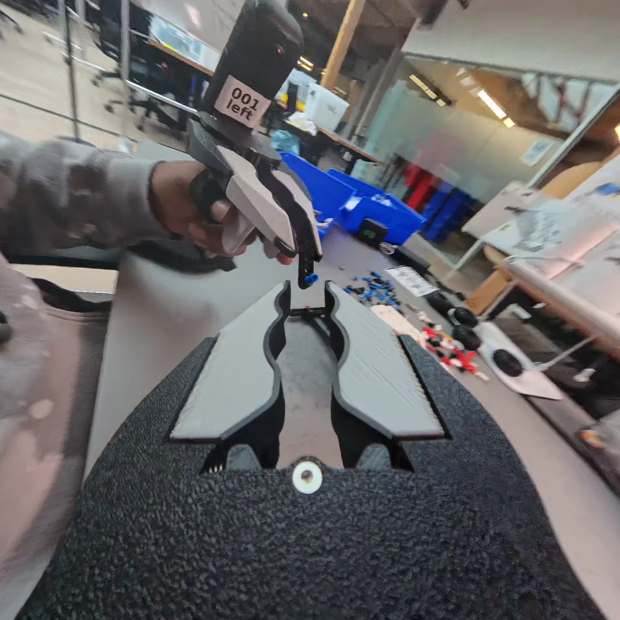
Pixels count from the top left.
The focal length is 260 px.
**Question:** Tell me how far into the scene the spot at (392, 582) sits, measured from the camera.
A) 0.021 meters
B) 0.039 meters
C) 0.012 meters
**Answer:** B) 0.039 meters

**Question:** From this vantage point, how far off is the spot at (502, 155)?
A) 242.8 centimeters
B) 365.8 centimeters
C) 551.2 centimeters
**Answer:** B) 365.8 centimeters

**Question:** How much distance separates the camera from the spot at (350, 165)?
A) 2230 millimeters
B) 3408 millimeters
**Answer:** B) 3408 millimeters

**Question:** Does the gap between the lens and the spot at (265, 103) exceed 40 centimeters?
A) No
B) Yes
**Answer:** A) No

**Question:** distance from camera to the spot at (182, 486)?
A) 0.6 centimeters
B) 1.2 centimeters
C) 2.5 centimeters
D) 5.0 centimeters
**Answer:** D) 5.0 centimeters

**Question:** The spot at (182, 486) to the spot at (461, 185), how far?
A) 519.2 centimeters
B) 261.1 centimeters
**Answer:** A) 519.2 centimeters

